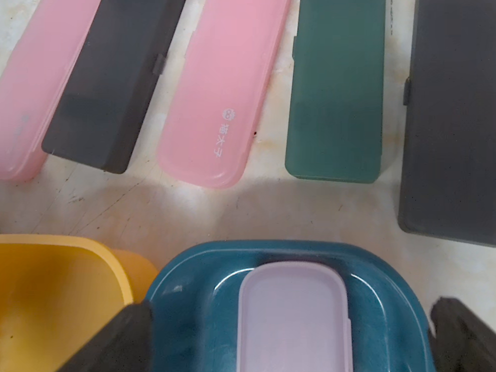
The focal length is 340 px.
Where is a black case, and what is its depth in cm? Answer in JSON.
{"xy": [106, 98], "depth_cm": 30.3}
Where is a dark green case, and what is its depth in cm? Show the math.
Pixel: (339, 41)
Edges: (293, 51), (383, 57)
Span in the image = sqrt((383 - 293)^2 + (57 - 51)^2) = 90 px
Physical span ≈ 7.3 cm
Distance from the camera = focal length * physical span / span in the image = 340 * 7.3 / 90 = 27.6 cm
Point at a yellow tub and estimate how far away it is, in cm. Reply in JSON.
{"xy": [16, 298], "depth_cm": 28.4}
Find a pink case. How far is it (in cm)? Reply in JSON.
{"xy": [232, 48], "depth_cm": 30.1}
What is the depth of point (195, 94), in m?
0.294
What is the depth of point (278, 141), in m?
0.287
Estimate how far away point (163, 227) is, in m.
0.285
